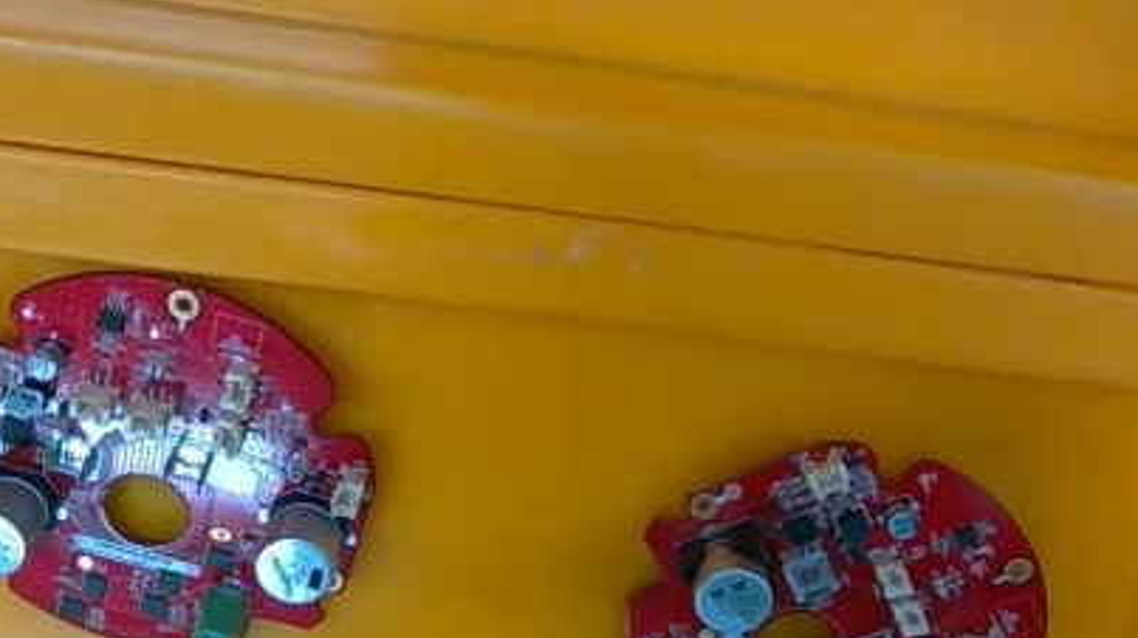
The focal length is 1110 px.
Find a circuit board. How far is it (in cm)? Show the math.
Pixel: (927, 602)
Endpoints: (628, 622), (1046, 622)
Span in the image = 1046 - 628 = 418 px
Physical span ≈ 9.1 cm
Depth = focal length × physical span / span in the image = 1110 × 9.1 / 418 = 24.2 cm
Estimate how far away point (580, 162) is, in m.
0.16
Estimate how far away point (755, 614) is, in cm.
23.2
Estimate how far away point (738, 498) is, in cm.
24.0
